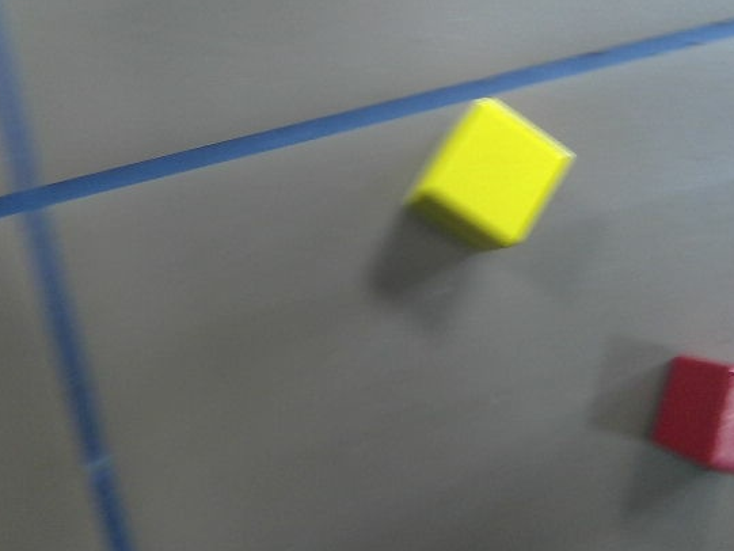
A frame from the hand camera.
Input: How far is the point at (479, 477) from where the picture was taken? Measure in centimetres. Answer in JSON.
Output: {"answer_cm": 33.0}
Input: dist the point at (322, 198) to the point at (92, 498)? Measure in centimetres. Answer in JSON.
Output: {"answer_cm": 18.8}
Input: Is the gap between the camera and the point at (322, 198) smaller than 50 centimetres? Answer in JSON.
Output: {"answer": true}
